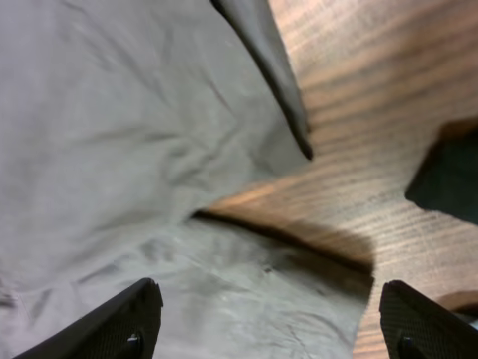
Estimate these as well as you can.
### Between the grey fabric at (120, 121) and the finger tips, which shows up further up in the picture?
The grey fabric at (120, 121).

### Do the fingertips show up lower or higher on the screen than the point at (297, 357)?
Higher.

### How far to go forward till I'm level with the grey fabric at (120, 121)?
Approximately 11.1 cm.

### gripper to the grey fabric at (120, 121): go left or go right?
Left.

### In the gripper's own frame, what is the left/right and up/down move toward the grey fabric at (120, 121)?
8.7 cm to the left, 2.4 cm up.

